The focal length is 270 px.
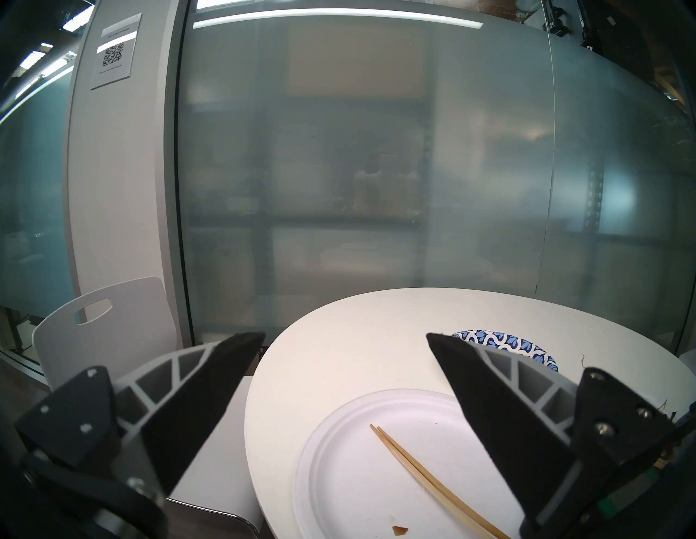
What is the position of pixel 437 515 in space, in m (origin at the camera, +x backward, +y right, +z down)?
(-0.202, 0.084, 0.229)

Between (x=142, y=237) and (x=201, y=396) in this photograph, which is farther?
(x=142, y=237)

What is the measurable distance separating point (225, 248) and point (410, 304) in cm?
68.7

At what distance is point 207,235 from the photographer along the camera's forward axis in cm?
94.1

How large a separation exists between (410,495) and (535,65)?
1.26 metres

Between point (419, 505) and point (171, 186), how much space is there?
1.07m

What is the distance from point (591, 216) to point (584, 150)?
0.25 m

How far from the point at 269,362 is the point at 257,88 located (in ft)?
2.86

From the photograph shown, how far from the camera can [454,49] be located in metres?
0.78

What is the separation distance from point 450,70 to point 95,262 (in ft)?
4.89

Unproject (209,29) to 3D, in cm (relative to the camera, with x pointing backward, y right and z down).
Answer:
(-76.3, -49.1, -85.2)

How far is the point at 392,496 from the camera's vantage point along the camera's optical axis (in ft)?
0.74

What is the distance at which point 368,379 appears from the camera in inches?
16.27

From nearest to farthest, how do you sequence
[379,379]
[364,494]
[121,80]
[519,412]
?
[519,412]
[364,494]
[379,379]
[121,80]

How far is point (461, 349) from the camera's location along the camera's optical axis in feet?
0.29

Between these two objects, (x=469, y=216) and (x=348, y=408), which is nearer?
(x=348, y=408)

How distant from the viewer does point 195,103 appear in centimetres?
82.7

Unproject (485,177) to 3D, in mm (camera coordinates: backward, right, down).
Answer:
(-875, 481, -314)

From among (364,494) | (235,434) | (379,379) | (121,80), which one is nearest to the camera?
(364,494)

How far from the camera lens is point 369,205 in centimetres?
91.2

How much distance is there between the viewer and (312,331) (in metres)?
0.57

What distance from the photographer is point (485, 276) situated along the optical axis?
0.96 meters

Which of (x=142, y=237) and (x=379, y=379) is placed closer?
(x=379, y=379)
